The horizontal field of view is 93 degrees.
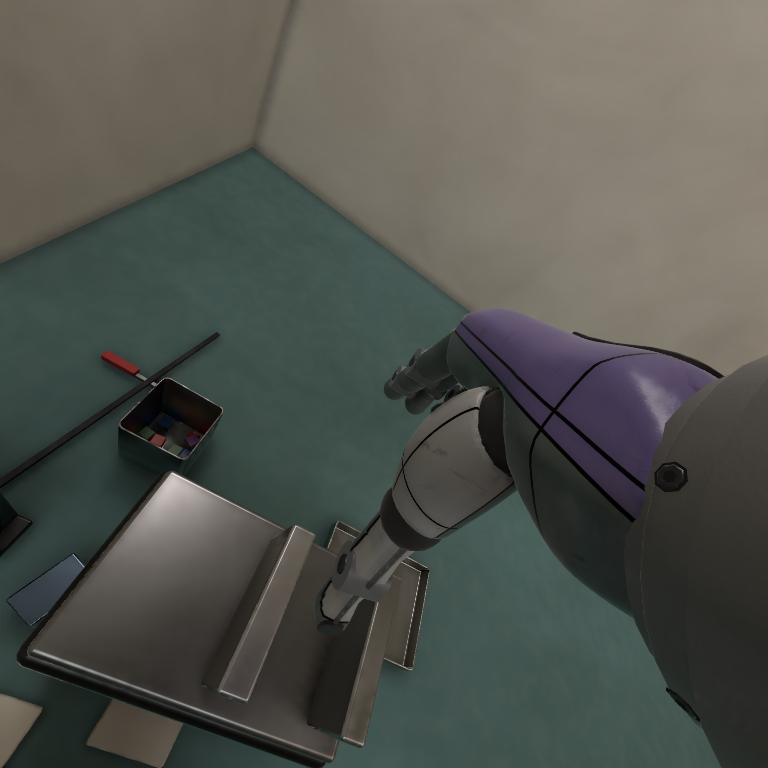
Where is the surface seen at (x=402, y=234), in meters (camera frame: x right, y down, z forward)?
(0.077, -0.620, 1.496)

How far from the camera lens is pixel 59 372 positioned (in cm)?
69.3

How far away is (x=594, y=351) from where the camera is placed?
0.240 feet

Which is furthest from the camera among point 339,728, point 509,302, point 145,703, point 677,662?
point 509,302

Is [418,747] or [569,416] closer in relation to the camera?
[569,416]

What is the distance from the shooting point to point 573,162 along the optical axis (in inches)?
46.43

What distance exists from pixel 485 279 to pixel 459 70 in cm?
70.0

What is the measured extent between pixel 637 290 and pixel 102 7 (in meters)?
1.687

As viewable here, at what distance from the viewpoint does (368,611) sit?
1.234 feet

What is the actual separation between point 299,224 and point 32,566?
3.869ft

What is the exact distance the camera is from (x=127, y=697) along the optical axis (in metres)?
0.332

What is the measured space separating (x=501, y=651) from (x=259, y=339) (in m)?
0.995

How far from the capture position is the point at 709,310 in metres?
1.380

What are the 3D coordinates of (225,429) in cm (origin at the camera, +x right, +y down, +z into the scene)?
(-35.3, 10.1, 80.3)

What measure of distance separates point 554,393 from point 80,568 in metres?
0.715

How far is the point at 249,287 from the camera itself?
1046 mm

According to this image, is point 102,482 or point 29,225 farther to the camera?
point 29,225

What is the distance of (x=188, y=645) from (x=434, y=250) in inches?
57.84

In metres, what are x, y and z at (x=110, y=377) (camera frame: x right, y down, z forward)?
(-0.557, -0.013, 0.735)

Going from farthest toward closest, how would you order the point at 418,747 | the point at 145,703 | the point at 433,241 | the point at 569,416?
the point at 433,241
the point at 418,747
the point at 145,703
the point at 569,416

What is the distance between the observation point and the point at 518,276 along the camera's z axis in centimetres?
148.7

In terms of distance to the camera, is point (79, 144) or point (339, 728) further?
point (79, 144)

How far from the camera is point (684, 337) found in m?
1.477
